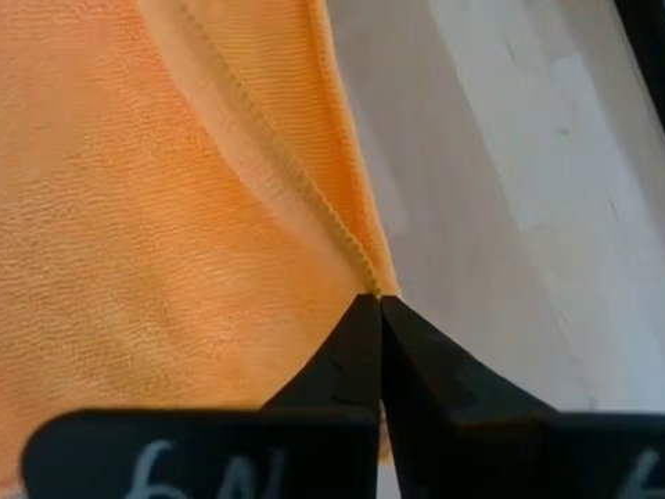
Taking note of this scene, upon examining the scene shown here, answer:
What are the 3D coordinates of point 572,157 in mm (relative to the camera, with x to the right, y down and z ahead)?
(111, -42, 208)

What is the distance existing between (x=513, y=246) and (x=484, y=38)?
9.2 cm

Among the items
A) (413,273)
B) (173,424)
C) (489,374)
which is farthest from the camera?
(413,273)

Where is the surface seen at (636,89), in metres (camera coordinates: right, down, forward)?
(0.149, -0.078, 0.220)

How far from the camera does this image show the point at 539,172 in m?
0.202

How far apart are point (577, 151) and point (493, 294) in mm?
80

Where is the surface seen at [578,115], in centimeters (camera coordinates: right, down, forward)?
(11.4, -6.2, 21.0)

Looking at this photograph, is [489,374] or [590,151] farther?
[590,151]

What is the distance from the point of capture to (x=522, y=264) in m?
0.197

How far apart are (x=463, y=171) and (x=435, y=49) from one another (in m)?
0.053

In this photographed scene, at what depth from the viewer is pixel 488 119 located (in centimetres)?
19.6

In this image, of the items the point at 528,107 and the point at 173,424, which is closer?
the point at 173,424

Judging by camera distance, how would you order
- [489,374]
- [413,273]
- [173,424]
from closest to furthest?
1. [173,424]
2. [489,374]
3. [413,273]

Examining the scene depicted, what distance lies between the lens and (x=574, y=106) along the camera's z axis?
0.209 meters

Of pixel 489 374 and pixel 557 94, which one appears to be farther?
pixel 557 94

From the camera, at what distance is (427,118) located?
188 millimetres

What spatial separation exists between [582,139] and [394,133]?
9.5 centimetres

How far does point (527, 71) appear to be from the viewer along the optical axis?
0.665 feet

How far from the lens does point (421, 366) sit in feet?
0.231

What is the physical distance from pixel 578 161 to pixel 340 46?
0.121m

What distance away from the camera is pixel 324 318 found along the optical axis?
0.146 metres

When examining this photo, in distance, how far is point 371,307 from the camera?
0.097 metres

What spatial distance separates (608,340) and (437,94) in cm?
13.7
